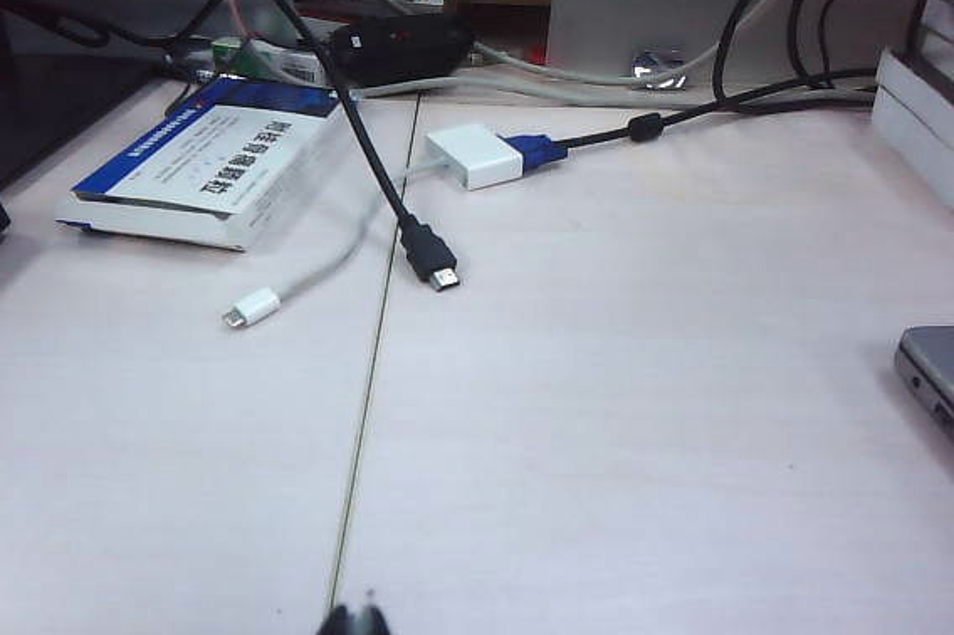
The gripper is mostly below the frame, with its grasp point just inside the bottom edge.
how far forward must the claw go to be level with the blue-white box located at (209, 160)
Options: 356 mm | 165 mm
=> 356 mm
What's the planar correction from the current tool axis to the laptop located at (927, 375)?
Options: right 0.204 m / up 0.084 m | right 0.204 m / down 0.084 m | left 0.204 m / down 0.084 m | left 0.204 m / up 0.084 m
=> right 0.204 m / down 0.084 m
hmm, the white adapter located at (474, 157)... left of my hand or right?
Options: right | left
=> right
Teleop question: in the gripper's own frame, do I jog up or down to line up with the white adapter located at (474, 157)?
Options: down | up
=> down
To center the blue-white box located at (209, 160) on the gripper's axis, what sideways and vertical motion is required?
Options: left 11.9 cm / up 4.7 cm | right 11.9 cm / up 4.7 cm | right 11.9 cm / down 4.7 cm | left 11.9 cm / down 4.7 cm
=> left 11.9 cm / down 4.7 cm
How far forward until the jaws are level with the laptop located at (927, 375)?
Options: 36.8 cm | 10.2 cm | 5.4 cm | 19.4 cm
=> 19.4 cm
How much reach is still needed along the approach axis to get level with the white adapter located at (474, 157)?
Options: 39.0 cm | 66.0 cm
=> 39.0 cm
